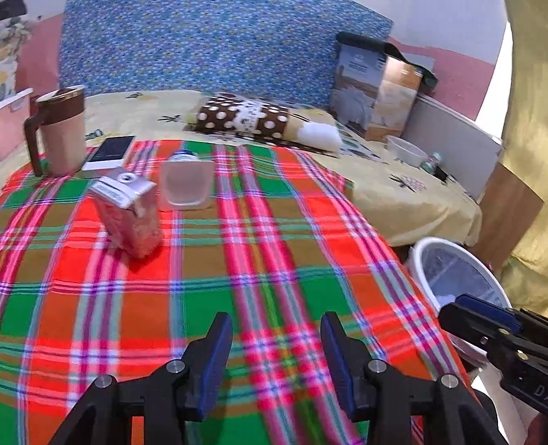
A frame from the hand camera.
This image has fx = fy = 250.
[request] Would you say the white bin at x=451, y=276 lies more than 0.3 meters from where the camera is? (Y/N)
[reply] Y
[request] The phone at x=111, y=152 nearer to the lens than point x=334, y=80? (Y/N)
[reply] Y
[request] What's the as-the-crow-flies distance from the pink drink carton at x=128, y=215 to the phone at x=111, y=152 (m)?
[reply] roughly 0.264 meters
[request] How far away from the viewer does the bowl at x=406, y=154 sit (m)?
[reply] roughly 1.070 meters
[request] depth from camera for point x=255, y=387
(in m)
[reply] roughly 0.145 meters
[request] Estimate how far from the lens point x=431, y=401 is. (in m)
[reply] roughly 0.054 meters
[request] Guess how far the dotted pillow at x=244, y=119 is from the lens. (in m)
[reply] roughly 0.736 meters
